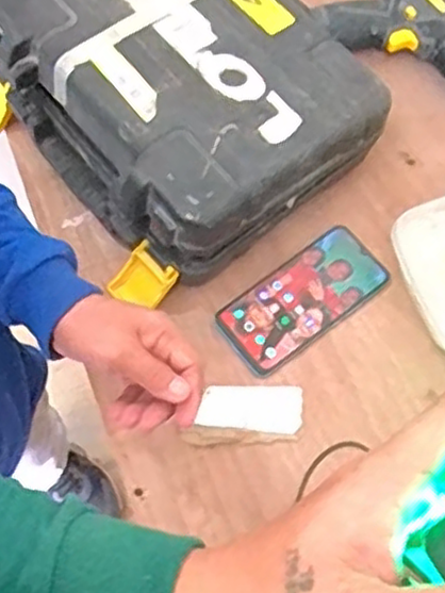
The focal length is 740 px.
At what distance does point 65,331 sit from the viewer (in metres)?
0.525

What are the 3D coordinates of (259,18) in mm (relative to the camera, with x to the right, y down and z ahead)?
(35, -261, 683)

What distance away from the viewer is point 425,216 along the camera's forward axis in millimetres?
669

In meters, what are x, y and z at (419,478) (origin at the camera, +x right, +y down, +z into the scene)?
(0.073, 0.067, 0.282)

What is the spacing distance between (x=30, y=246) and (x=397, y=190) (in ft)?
1.294

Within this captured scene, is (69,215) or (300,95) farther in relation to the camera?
(69,215)

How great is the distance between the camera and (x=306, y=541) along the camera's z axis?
0.897 ft

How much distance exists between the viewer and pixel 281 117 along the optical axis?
2.082 ft

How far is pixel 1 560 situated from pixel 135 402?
0.251m

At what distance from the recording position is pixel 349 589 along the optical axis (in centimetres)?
26.2

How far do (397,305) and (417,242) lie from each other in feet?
0.238

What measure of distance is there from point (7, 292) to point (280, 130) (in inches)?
10.55

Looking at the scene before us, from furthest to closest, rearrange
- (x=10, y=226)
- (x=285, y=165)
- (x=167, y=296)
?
(x=167, y=296) > (x=285, y=165) > (x=10, y=226)

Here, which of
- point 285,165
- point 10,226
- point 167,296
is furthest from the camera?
point 167,296

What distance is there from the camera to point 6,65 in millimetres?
656

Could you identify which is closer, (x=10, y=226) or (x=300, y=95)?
(x=10, y=226)

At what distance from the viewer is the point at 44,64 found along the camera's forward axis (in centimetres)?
64.9

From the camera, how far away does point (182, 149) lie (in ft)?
1.989

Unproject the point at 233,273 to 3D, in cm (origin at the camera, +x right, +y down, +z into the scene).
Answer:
(1.1, -2.3, 71.6)

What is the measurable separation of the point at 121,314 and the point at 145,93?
0.701 ft

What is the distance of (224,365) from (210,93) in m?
0.245

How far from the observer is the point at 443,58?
77.4 centimetres

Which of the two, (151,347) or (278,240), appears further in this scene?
(278,240)
